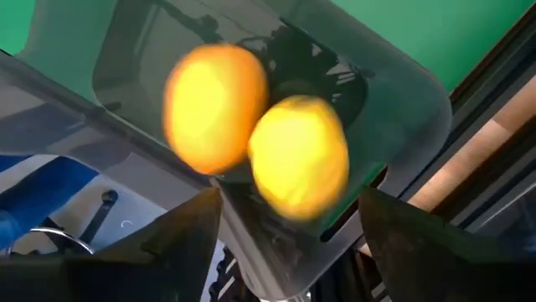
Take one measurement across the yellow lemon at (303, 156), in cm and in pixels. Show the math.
True size ≈ 4.6 cm
Endpoints: (252, 170), (347, 146)
Apparent size = √((347 − 252)² + (170 − 146)²) = 98 px
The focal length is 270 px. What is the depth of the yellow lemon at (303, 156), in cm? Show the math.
Depth = focal length × true size / apparent size = 270 × 4.6 / 98 = 12.7 cm
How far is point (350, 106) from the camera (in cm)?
18.6
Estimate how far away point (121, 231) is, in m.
1.254
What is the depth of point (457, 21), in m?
0.163
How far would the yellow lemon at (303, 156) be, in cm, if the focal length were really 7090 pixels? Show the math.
Depth = focal length × true size / apparent size = 7090 × 4.6 / 98 = 332.8 cm
